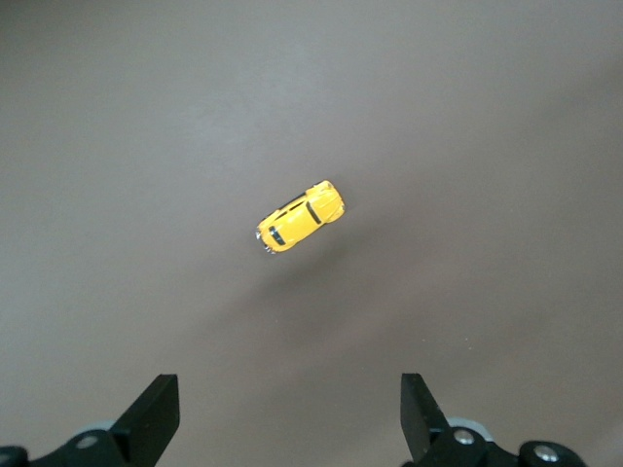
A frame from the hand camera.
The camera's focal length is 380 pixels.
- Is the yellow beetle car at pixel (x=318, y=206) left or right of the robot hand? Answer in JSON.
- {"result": "right"}
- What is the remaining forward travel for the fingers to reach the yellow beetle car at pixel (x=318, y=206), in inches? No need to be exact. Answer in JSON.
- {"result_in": 11}
